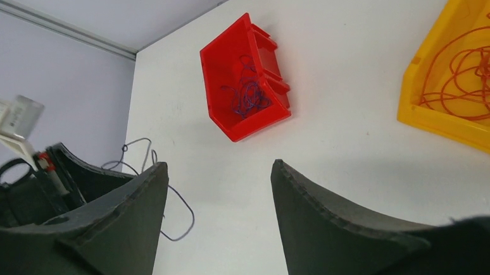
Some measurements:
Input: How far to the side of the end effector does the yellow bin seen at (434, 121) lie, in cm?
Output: 21.9cm to the right or so.
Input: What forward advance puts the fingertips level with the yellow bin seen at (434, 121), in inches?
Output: 4.1in or so.
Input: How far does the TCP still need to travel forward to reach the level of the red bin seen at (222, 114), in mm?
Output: Something like 247mm.
